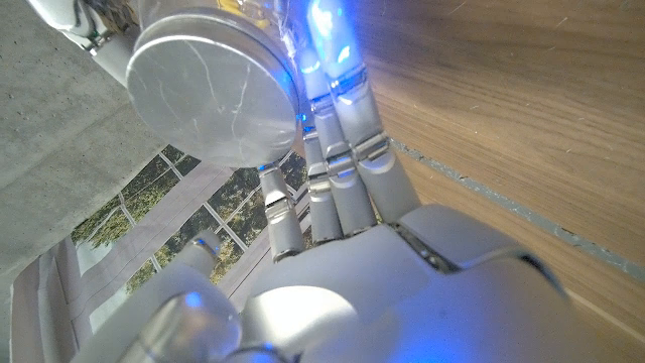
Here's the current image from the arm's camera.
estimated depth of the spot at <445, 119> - 10.3in
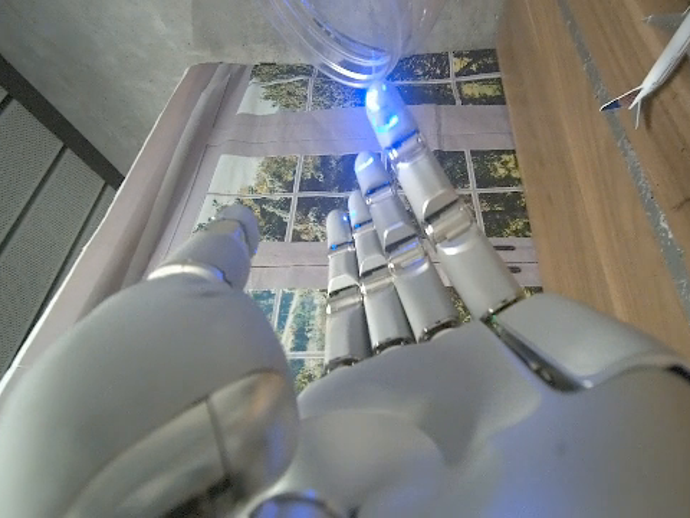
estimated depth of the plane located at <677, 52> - 10.6in
